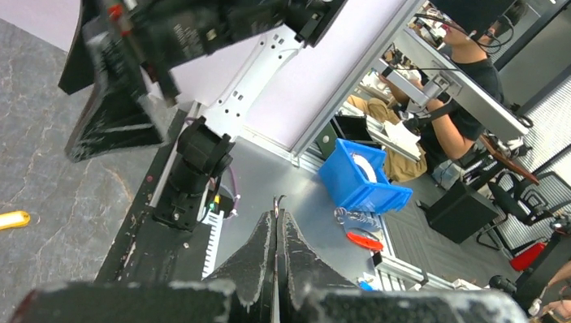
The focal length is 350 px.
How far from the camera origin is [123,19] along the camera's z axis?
0.747ft

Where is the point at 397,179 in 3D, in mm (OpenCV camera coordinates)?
(537, 89, 1685)

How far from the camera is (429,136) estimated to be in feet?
5.351

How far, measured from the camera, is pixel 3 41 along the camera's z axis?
2.156 feet

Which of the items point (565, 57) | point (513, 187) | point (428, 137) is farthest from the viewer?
point (565, 57)

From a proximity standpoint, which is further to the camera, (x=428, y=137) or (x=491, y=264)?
(x=491, y=264)

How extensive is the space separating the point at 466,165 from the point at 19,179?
4.195 m

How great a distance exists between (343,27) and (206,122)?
0.411 m

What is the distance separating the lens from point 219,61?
0.818 meters

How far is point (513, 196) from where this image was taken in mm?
3563

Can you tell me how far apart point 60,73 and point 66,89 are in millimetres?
435

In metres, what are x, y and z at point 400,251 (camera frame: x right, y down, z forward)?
(0.815, 0.642, 2.463)

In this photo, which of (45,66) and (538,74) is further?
(538,74)

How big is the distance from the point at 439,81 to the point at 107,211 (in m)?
0.821

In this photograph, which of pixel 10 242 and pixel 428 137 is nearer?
pixel 10 242

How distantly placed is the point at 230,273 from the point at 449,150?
167.2 cm

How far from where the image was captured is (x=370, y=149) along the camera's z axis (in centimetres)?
96.9

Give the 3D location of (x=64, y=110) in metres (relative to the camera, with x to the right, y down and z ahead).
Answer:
(-0.394, -0.091, 0.621)

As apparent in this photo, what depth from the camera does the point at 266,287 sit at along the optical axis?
2.82 inches

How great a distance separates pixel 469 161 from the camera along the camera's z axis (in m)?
3.906

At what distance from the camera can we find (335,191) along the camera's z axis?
0.896m

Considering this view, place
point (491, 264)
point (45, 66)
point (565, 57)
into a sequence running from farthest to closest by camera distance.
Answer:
point (565, 57) > point (491, 264) > point (45, 66)

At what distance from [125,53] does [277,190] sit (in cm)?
60.1
